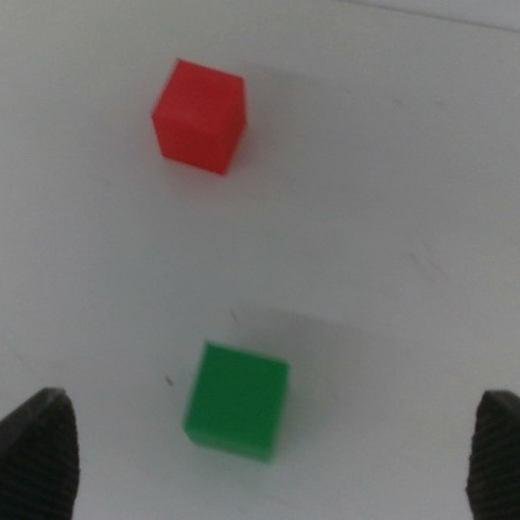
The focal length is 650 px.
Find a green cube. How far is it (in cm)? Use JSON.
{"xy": [237, 399], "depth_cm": 36.8}
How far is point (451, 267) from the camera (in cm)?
45.7
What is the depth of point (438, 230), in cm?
46.9
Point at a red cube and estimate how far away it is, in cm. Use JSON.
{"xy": [200, 114], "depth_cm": 45.2}
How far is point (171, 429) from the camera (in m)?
0.413
